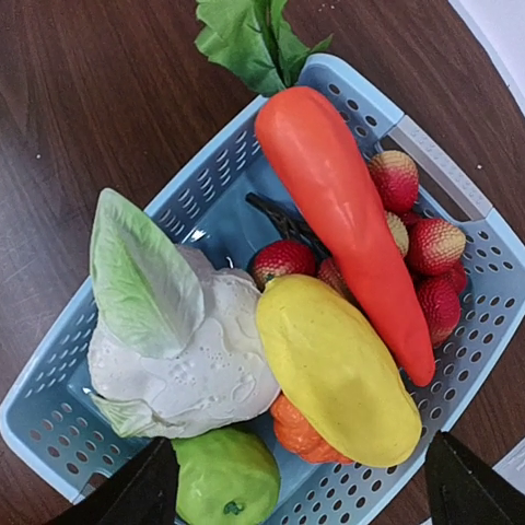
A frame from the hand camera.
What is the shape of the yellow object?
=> The yellow object is a rounded, elongated oval.
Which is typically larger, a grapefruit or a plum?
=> A grapefruit.
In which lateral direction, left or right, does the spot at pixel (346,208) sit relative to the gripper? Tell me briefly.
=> Looks like right.
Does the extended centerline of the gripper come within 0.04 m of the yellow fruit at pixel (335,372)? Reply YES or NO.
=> YES.
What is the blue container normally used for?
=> It is normally used for holding and carrying items.
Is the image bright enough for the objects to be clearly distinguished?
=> Yes, it is adequately lit.
